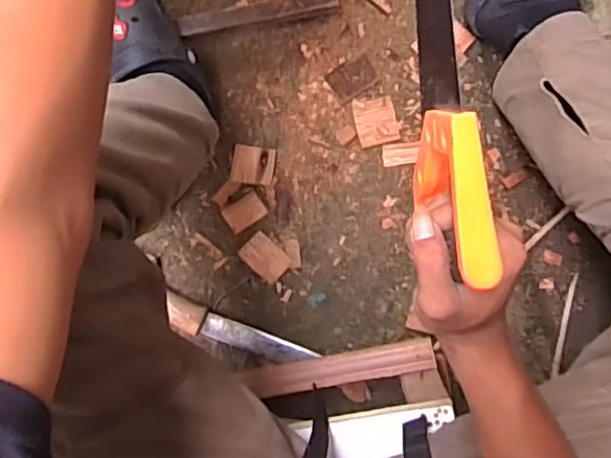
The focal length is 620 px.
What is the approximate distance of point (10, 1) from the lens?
280 millimetres

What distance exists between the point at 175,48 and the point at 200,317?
13.19 inches

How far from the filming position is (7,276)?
24.0 cm

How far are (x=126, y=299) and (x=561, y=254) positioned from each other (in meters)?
0.603

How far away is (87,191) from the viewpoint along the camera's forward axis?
30.0cm

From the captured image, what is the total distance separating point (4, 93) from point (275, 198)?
55.3 cm

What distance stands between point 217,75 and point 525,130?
1.284ft

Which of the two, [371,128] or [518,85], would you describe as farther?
[371,128]

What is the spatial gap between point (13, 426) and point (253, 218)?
23.33 inches

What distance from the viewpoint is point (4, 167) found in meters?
0.252

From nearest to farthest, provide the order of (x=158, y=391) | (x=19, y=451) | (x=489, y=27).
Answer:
(x=19, y=451) < (x=158, y=391) < (x=489, y=27)

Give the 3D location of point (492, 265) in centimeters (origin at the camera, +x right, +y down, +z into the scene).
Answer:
(10.5, 2.0, 34.6)

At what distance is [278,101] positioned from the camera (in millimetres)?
804

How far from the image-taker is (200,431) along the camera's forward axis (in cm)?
41.9

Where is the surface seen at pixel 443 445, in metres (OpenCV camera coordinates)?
(0.121, 0.190, 0.542)

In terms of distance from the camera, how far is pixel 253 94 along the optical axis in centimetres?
80.6

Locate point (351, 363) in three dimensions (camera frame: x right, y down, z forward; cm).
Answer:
(5.2, 15.5, 71.3)

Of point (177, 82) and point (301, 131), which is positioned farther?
point (301, 131)

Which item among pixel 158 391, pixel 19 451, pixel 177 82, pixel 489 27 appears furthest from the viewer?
pixel 489 27

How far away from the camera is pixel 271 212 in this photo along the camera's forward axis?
2.645 ft

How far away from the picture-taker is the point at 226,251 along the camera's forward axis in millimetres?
814

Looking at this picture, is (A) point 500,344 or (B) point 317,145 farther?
(B) point 317,145

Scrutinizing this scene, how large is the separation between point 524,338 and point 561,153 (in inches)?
10.50
